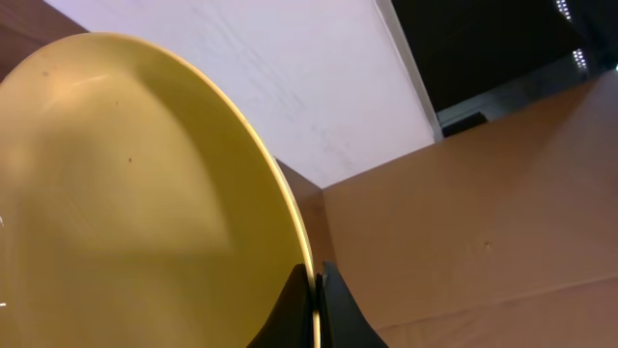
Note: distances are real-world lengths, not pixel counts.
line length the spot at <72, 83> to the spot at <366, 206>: 833 mm
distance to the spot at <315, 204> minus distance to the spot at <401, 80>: 250 mm
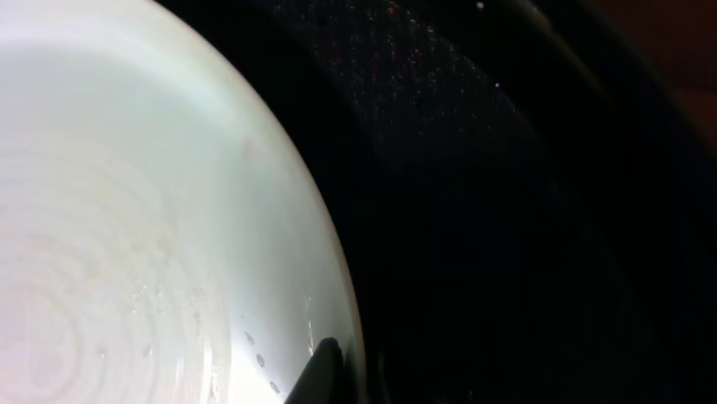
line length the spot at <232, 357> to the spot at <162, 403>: 23 mm
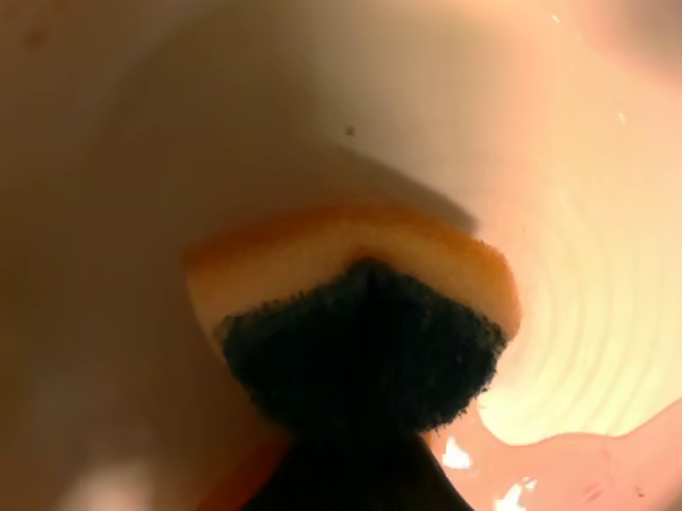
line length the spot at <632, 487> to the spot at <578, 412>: 28 mm
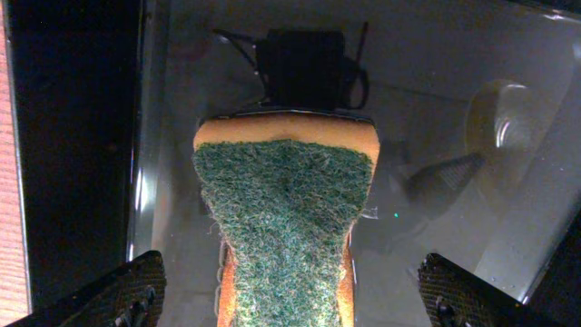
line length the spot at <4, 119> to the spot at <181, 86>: 71 mm
